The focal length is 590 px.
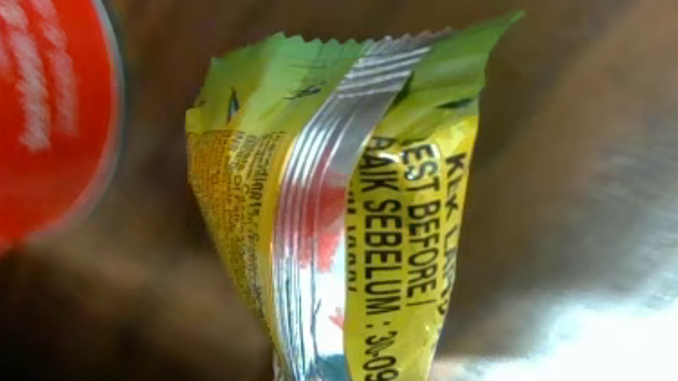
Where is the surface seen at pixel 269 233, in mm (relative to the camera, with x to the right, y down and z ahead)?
(-8, 5, 69)

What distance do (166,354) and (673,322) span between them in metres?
0.09

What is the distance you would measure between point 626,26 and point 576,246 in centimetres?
3.3

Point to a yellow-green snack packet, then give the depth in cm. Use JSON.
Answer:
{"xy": [359, 228], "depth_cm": 6.4}

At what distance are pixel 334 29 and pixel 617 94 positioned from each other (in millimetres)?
43

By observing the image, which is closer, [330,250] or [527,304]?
[330,250]

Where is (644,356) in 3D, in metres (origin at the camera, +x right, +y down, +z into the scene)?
(0.050, 0.027, 0.093)

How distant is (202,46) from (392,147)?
0.05m

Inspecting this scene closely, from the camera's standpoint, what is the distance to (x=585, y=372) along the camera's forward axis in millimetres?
96

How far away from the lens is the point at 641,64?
82mm

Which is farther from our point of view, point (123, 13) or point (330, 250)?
point (123, 13)

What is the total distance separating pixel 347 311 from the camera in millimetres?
66

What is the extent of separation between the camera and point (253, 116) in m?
0.07

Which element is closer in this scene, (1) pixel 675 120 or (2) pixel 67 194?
(1) pixel 675 120

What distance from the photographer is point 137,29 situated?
102mm

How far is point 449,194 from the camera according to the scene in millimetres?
64

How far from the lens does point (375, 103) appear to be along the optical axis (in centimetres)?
6.6

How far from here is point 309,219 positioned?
6.5 cm
